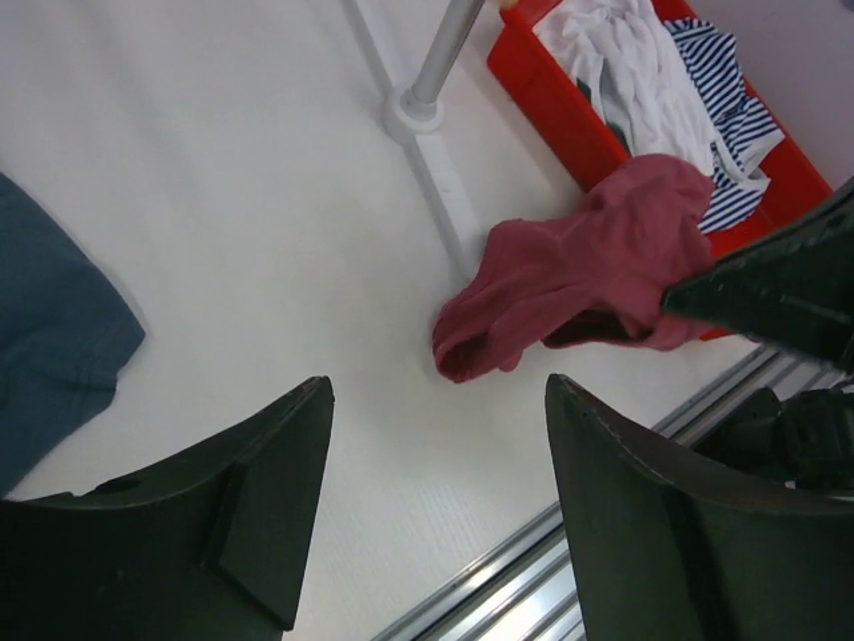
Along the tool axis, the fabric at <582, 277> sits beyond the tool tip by 12 centimeters.
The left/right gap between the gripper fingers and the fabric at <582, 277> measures 8 centimeters to the right.
